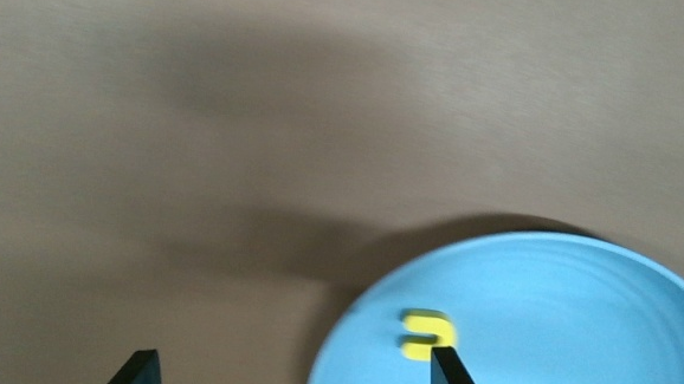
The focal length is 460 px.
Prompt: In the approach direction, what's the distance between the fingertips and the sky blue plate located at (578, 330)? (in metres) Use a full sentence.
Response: Projected onto the approach axis, the distance from the fingertips to the sky blue plate located at (578, 330) comes to 0.051 m.

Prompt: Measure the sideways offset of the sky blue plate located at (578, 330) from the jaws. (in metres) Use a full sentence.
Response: The left-right offset of the sky blue plate located at (578, 330) with respect to the end effector is 0.131 m to the right.

